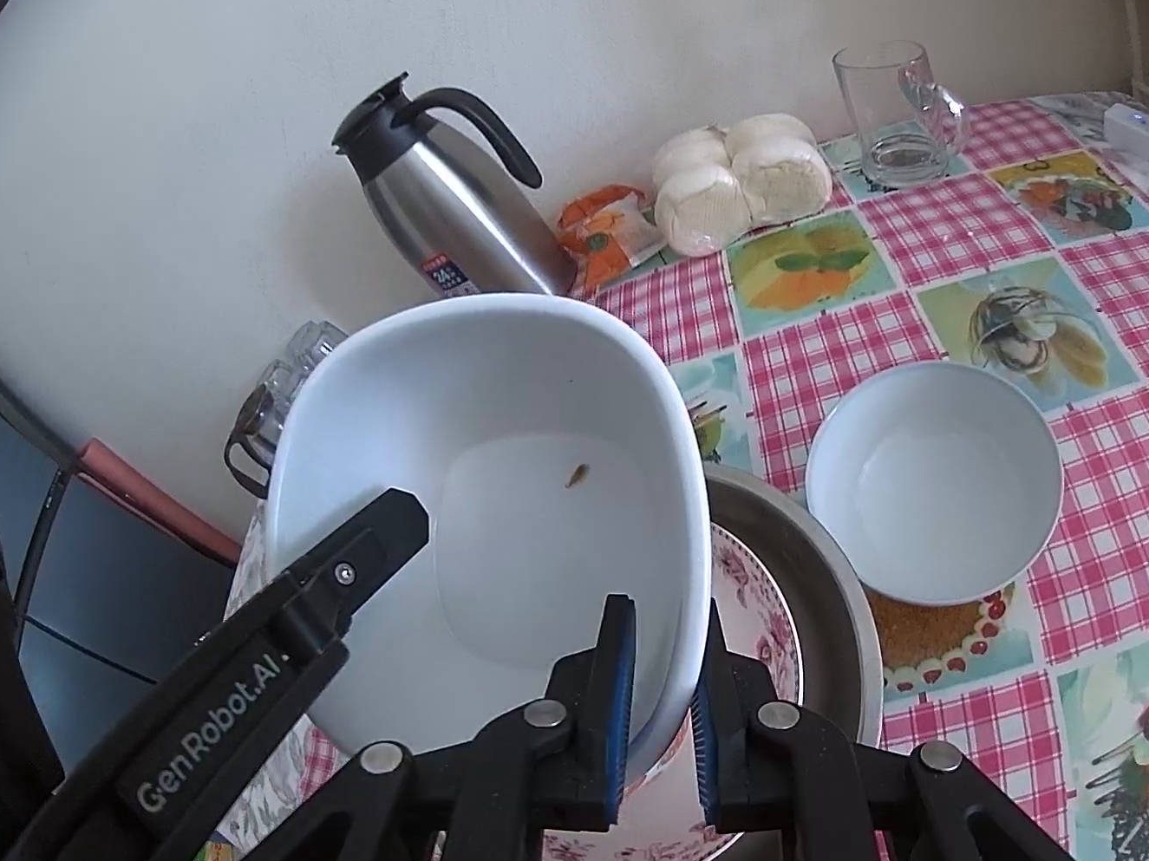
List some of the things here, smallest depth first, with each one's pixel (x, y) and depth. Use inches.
- white round bowl: [551, 456]; 6.3 in
- white round bowl: [939, 482]; 8.8 in
- clear glass mug: [909, 127]; 12.9 in
- orange plastic packet: [607, 230]; 17.5 in

